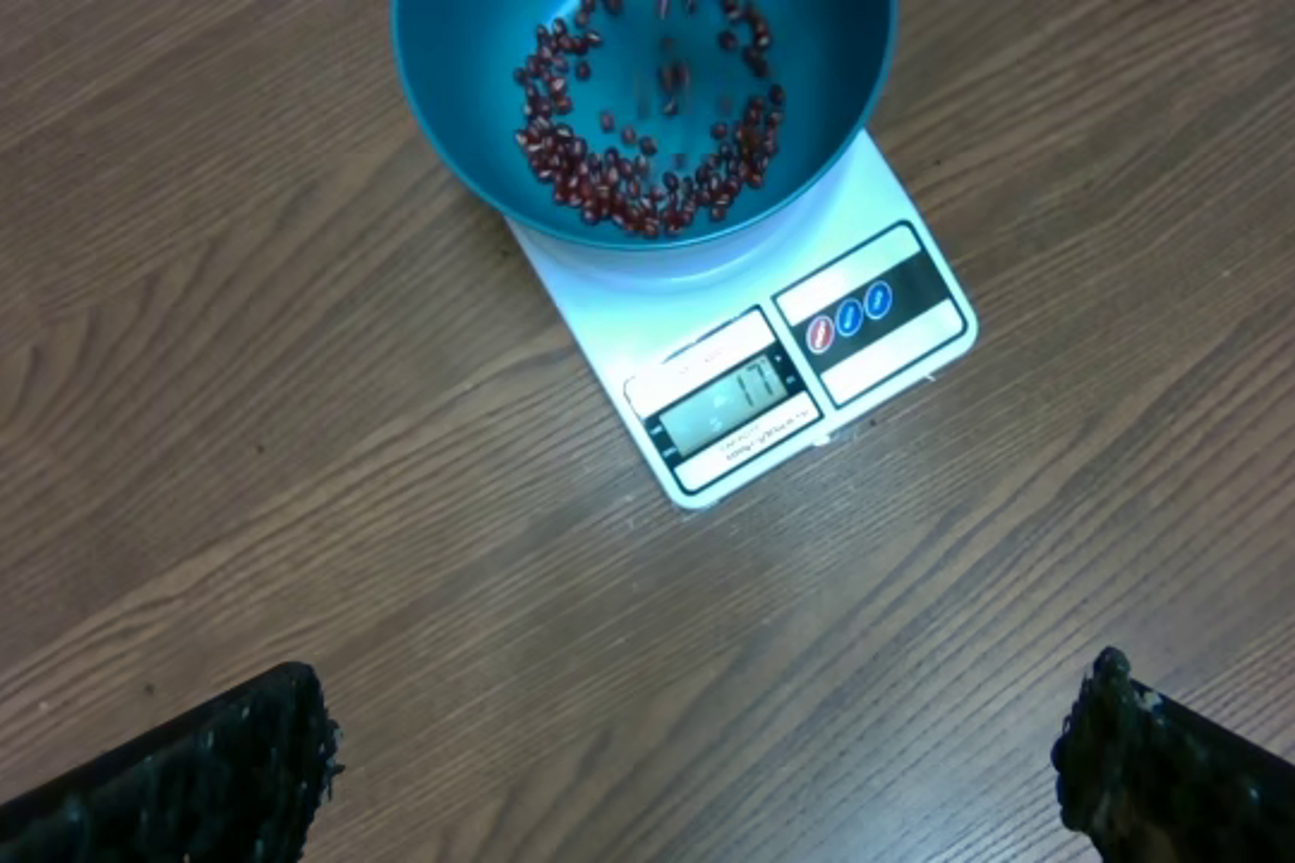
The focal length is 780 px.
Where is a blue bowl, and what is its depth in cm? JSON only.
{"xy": [461, 37], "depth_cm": 29.2}
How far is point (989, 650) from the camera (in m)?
0.34
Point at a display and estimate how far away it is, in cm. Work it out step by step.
Position in the image: (749, 391)
Endpoints: (672, 436), (775, 375)
Span in the image = √((775 − 672)² + (436 − 375)²) = 120 px
Physical span ≈ 5.1 cm
Distance = focal length × physical span ÷ span in the image = 780 × 5.1 ÷ 120 = 33.1 cm
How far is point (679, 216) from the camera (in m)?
0.31
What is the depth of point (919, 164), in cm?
35.6
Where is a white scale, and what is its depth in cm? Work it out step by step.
Position in the image: (761, 332)
Endpoints: (598, 373), (910, 198)
Span in the image = √((910 − 598)² + (373 − 198)²) = 358 px
Physical span ≈ 15.3 cm
Distance = focal length × physical span ÷ span in the image = 780 × 15.3 ÷ 358 = 33.3 cm
